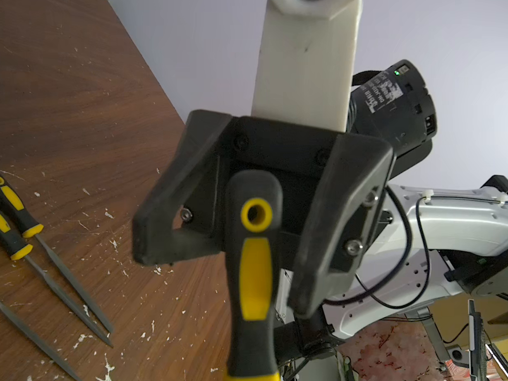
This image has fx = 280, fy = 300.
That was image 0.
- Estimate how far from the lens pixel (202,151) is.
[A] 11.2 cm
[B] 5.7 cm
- [A]
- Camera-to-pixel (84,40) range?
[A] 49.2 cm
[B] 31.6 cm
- [A]
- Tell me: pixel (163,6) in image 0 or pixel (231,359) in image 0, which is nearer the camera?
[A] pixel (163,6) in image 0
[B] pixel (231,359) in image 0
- [B]
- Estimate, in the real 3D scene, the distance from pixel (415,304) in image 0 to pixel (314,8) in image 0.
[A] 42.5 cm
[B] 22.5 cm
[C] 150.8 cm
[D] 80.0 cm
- [A]
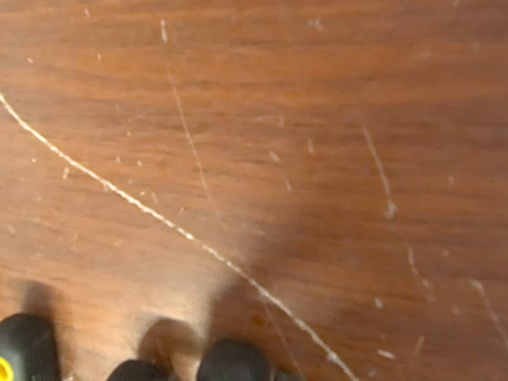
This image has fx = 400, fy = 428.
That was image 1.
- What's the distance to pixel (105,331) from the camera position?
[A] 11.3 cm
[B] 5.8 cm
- [A]
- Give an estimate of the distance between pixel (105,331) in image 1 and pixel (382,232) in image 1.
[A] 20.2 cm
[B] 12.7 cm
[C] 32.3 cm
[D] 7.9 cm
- [D]
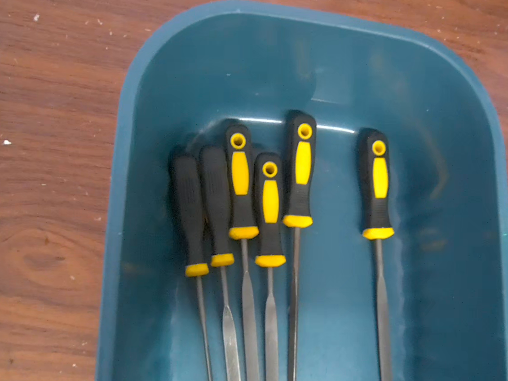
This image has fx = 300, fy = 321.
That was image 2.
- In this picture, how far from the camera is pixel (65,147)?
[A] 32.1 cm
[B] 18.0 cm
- [B]
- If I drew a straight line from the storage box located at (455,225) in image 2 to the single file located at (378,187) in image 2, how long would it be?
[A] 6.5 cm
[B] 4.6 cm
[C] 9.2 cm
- [B]
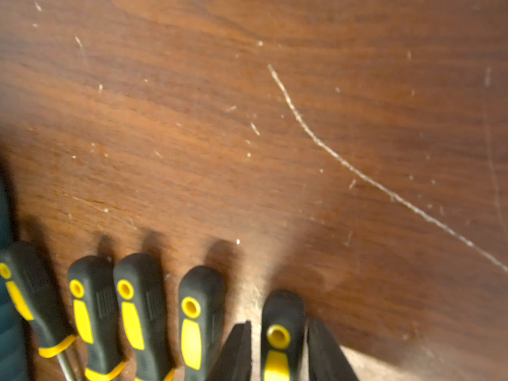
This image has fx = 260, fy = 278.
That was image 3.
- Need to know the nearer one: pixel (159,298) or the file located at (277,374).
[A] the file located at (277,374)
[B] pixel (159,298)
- [A]
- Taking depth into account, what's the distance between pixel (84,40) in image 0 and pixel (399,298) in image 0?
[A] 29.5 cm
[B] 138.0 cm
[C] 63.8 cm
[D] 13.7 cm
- [C]
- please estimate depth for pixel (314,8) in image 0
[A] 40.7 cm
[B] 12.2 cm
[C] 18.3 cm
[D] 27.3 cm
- [B]
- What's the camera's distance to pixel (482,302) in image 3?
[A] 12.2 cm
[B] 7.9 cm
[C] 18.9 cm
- [B]
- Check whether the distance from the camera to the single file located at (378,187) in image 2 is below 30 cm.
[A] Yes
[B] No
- [A]
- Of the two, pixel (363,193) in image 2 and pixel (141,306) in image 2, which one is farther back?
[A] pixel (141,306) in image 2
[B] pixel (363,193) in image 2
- [B]
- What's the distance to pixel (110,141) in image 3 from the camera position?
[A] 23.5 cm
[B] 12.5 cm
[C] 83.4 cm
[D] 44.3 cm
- [B]
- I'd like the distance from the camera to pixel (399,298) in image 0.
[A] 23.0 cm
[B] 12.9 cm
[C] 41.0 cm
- [C]
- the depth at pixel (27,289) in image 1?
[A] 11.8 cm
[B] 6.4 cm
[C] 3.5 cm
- [A]
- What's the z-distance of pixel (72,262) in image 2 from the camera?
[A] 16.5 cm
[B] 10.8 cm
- [A]
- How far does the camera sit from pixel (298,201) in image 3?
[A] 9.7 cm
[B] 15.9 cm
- [A]
